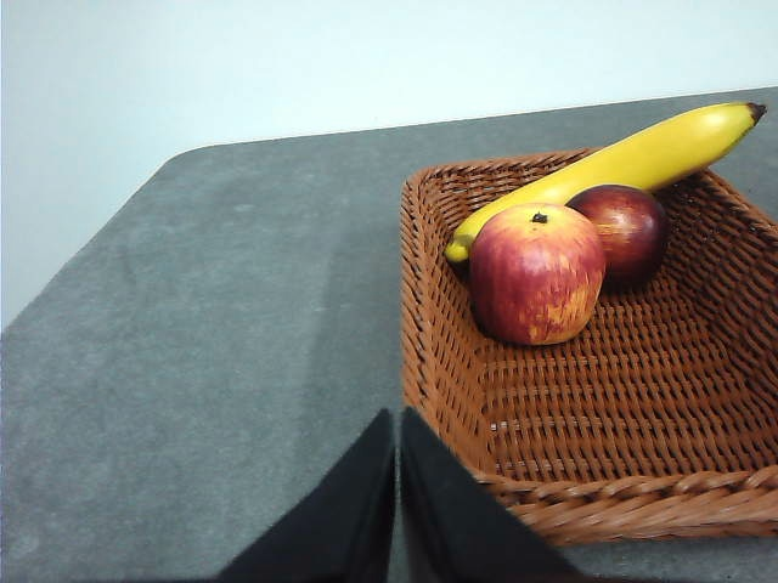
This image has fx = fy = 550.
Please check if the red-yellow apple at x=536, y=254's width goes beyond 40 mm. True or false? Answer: True
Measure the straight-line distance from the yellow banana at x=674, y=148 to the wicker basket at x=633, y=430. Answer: I'd say 179 mm.
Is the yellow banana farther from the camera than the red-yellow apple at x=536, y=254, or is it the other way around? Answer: The yellow banana is farther.
